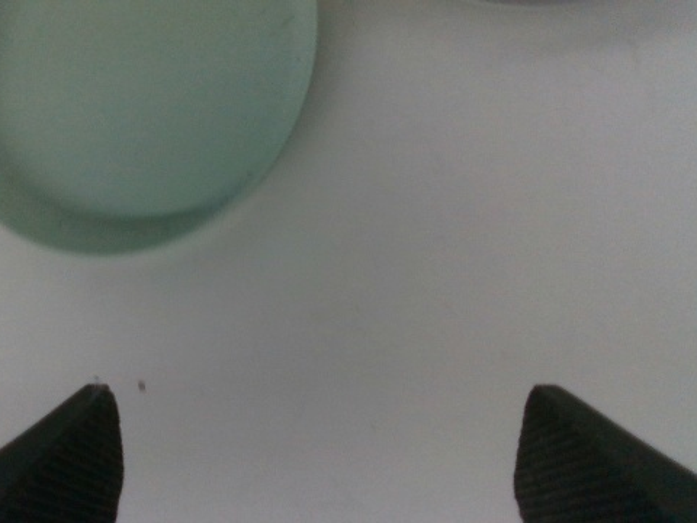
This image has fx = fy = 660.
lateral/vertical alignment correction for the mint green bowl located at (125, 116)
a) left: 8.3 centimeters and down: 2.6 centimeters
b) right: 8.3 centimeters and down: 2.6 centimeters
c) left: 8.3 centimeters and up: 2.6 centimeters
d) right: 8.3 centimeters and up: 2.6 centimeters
c
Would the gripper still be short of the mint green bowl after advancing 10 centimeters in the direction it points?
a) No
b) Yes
b
